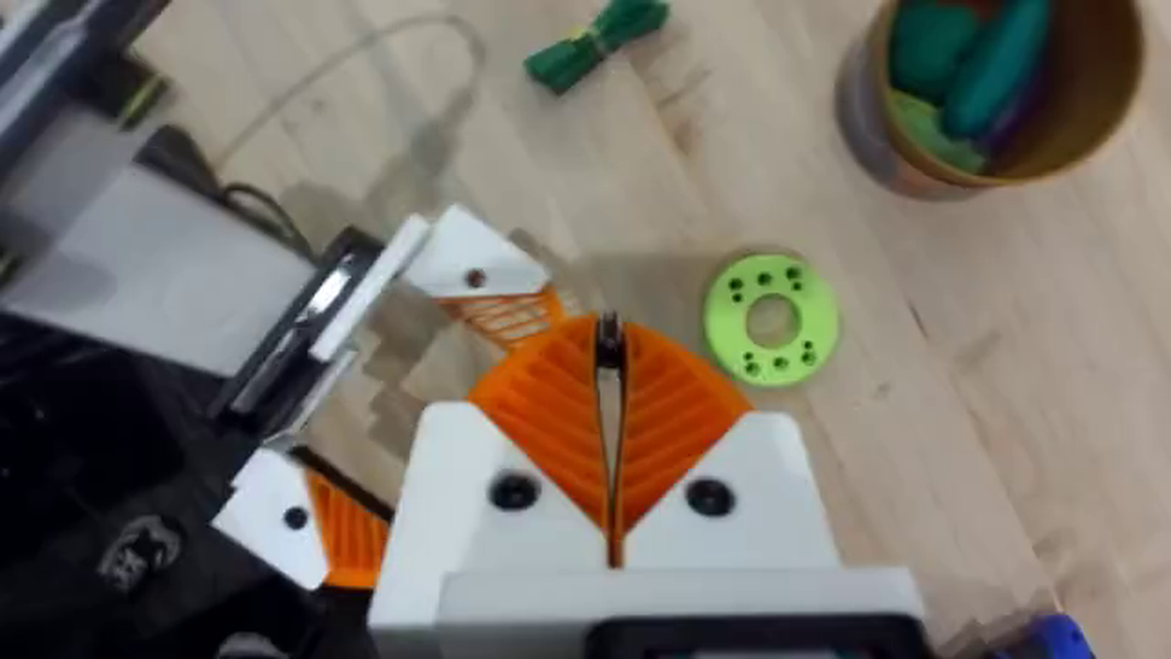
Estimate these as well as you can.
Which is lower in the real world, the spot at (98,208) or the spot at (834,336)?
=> The spot at (834,336)
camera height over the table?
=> 46.3 centimetres
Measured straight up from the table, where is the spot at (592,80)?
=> 0.0 centimetres
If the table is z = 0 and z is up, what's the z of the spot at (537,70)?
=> 2.3 centimetres
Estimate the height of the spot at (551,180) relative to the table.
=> 0.0 centimetres
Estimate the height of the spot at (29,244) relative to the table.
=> 27.8 centimetres
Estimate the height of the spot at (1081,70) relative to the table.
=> 6.6 centimetres
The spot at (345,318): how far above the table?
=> 19.5 centimetres
